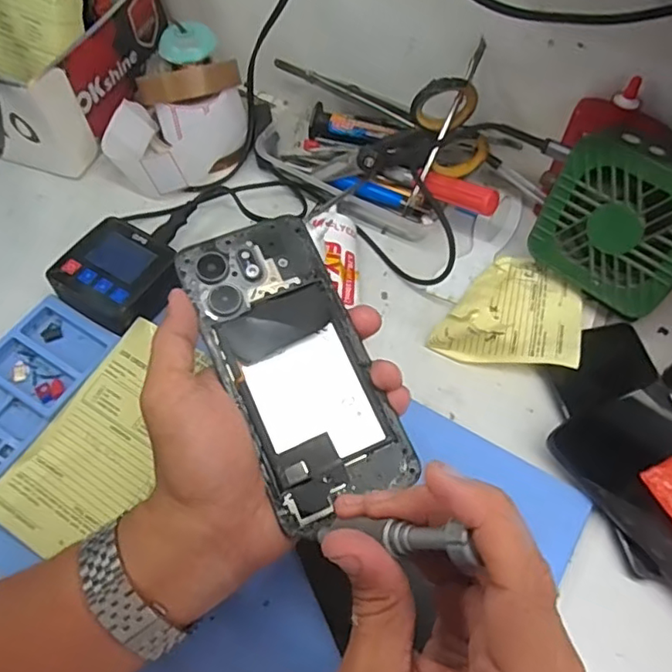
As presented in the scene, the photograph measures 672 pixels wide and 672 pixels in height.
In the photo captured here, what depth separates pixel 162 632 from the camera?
26.5cm

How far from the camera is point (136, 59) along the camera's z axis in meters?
0.515

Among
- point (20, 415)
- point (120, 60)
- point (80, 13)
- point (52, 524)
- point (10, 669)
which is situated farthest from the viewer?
point (120, 60)

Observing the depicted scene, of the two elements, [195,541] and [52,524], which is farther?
[52,524]

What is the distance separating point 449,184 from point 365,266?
8.6 cm

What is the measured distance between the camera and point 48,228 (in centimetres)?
49.0

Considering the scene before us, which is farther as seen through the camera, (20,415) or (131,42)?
(131,42)

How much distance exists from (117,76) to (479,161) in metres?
0.316

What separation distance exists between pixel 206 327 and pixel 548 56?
300mm

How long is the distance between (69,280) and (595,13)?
377mm

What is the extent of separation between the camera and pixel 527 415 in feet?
1.265

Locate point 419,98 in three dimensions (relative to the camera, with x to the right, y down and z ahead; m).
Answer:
(0.060, -0.171, 0.420)

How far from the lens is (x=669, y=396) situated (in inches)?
15.02

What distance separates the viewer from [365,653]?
208 mm

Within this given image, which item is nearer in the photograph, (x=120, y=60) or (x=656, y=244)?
(x=656, y=244)

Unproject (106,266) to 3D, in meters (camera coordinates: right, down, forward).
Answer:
(-0.158, -0.048, 0.402)

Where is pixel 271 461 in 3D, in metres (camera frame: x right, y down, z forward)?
(-0.032, 0.062, 0.288)

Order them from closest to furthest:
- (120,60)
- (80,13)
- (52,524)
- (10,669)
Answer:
(10,669) < (52,524) < (80,13) < (120,60)

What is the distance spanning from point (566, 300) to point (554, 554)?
0.176m

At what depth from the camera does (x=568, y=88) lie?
0.410 m

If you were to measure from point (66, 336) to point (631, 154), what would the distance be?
384 mm

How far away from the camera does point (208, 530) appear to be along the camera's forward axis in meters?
0.258

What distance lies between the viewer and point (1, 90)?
0.428 metres
